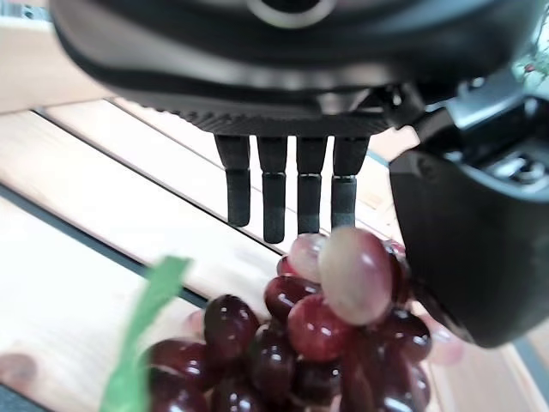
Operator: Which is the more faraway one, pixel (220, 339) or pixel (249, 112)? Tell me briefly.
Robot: Looks like pixel (220, 339).
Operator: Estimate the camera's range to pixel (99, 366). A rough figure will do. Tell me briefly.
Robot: Around 0.12 m.
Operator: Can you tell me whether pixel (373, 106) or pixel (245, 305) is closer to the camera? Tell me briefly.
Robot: Should be pixel (373, 106).
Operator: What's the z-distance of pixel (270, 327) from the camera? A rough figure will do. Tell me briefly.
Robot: That's 0.09 m.
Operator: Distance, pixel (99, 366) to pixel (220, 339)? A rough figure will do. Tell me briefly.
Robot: Estimated: 0.07 m.
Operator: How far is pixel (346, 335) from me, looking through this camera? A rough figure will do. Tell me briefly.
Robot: The depth is 0.08 m.
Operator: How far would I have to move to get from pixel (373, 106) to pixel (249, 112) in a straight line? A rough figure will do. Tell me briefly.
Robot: 0.03 m
